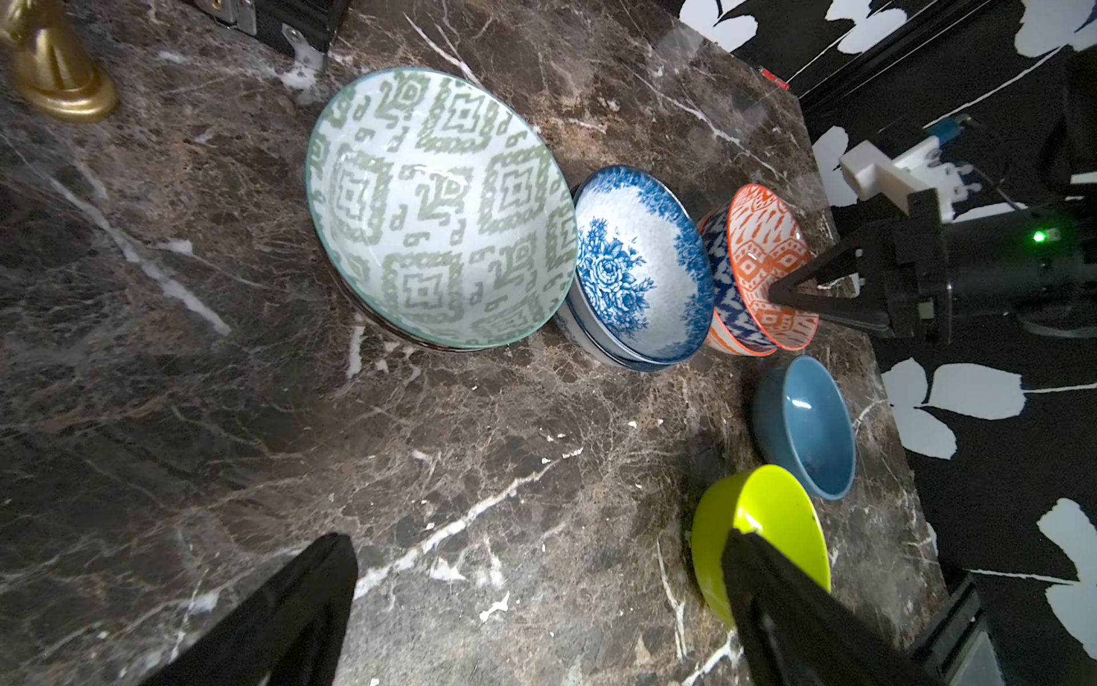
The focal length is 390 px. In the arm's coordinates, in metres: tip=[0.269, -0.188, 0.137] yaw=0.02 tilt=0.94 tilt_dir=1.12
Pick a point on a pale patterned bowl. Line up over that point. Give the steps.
Pale patterned bowl: at (440, 198)
Going straight down, the gripper lands at: (410, 513)
Gap right in the picture ~ -0.010 m, after correcting for the viewing angle (in raw pixels, the point is right of the landing spot)
Gap up in the picture ~ 0.147 m
Picture right, in the arm's axes = (cos(yaw), sin(yaw)) = (cos(0.02), sin(0.02)) = (1.000, 0.020)
Picture up, in the arm's axes = (-sin(yaw), cos(yaw)) = (-0.020, 1.000)
Move = gap right * picture right + gap up * picture up = -0.010 * (1.000, 0.020) + 0.147 * (-0.020, 1.000) = (-0.013, 0.147) m
Target = tip + move = (0.269, -0.188) + (-0.013, 0.147) = (0.256, -0.041) m
Distance to move = sqrt((-0.013)**2 + 0.147**2) = 0.148 m
Lined up before moving (within 0.02 m)? 0.148 >= 0.02, so no
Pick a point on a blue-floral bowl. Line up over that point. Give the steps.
Blue-floral bowl: at (641, 270)
Going straight down, the gripper lands at: (410, 513)
Gap right in the picture ~ 0.138 m
Gap up in the picture ~ 0.148 m
Picture right, in the arm's axes = (cos(yaw), sin(yaw)) = (cos(0.02), sin(0.02)) = (1.000, 0.020)
Picture up, in the arm's axes = (-sin(yaw), cos(yaw)) = (-0.020, 1.000)
Move = gap right * picture right + gap up * picture up = 0.138 * (1.000, 0.020) + 0.148 * (-0.020, 1.000) = (0.135, 0.151) m
Target = tip + move = (0.269, -0.188) + (0.135, 0.151) = (0.404, -0.037) m
Distance to move = sqrt(0.135**2 + 0.151**2) = 0.203 m
Lined up before moving (within 0.02 m)? 0.203 >= 0.02, so no
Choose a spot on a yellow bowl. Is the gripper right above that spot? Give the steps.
Yellow bowl: at (760, 501)
Going straight down, the gripper lands at: (410, 513)
Gap right in the picture ~ 0.255 m
Gap up in the picture ~ -0.001 m
Picture right, in the arm's axes = (cos(yaw), sin(yaw)) = (cos(0.02), sin(0.02)) = (1.000, 0.020)
Picture up, in the arm's axes = (-sin(yaw), cos(yaw)) = (-0.020, 1.000)
Move = gap right * picture right + gap up * picture up = 0.255 * (1.000, 0.020) + (-0.001) * (-0.020, 1.000) = (0.255, 0.004) m
Target = tip + move = (0.269, -0.188) + (0.255, 0.004) = (0.524, -0.184) m
Distance to move = sqrt(0.255**2 + 0.004**2) = 0.255 m
Lined up (within 0.02 m)? 0.255 >= 0.02, so no
